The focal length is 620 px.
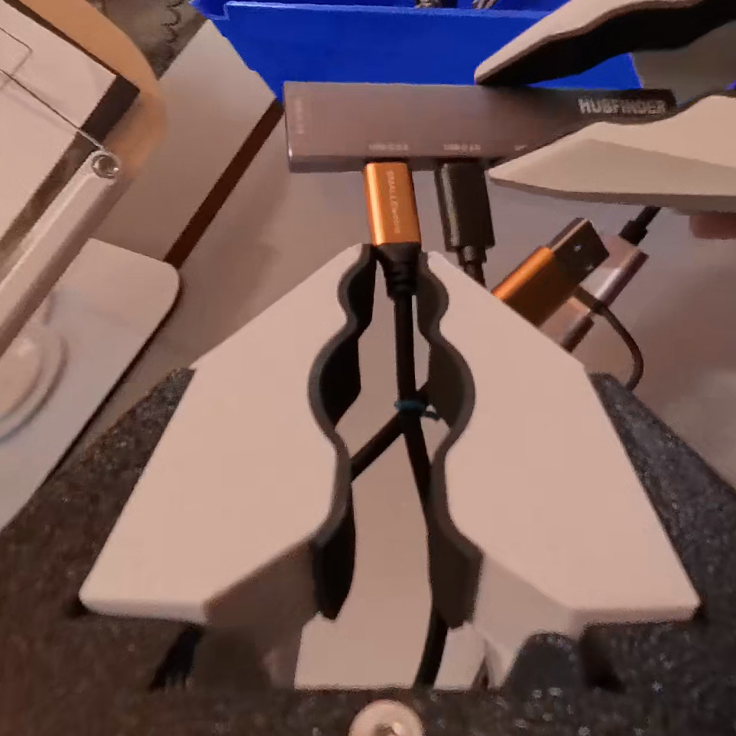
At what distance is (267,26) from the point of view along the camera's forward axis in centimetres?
32.5

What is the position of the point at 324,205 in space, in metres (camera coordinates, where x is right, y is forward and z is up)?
(-0.025, 0.375, 0.103)

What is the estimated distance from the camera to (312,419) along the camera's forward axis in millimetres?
89

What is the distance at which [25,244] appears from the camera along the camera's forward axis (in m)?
0.28

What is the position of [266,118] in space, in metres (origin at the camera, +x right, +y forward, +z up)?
(-0.074, 0.447, 0.188)

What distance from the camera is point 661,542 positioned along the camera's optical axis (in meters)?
0.07

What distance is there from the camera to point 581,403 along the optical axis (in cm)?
9.0

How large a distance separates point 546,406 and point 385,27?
0.810ft

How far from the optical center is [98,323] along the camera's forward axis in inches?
15.82

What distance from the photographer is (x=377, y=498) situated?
0.888 ft

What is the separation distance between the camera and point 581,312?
157mm

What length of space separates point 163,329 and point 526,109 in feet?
0.94
